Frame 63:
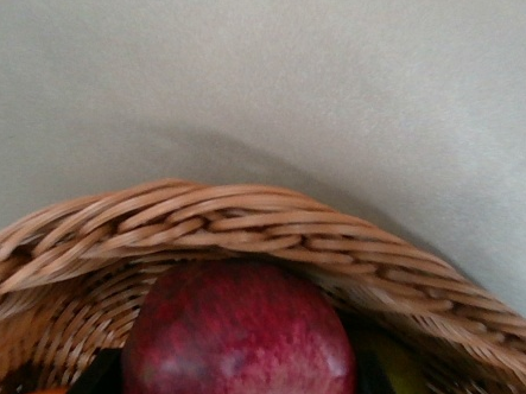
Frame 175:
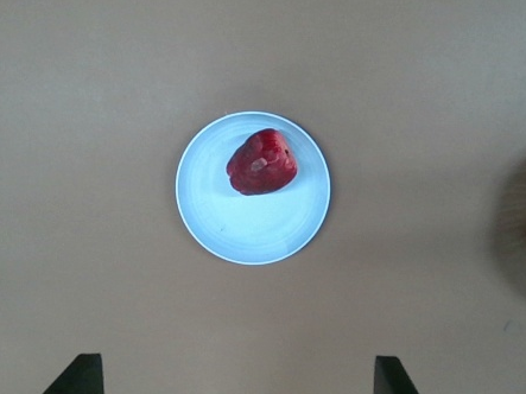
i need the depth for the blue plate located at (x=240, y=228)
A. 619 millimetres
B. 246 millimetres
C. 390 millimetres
A.
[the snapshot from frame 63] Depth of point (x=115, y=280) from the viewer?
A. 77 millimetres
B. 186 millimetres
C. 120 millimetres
B.
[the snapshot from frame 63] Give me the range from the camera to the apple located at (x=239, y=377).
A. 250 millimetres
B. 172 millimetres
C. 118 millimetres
C.
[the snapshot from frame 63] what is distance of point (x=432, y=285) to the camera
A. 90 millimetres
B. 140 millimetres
B.
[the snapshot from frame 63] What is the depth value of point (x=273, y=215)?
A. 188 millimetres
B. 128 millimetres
B.
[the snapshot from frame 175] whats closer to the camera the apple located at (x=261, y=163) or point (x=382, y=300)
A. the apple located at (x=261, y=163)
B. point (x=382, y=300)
A.
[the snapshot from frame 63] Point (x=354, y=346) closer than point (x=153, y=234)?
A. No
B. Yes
A.
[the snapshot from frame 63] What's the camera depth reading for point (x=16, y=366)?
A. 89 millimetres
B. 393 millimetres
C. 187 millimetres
C.
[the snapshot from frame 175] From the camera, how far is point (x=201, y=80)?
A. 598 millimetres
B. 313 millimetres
A.
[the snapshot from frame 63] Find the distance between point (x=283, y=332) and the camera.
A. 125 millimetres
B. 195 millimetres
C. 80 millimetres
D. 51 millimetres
A.
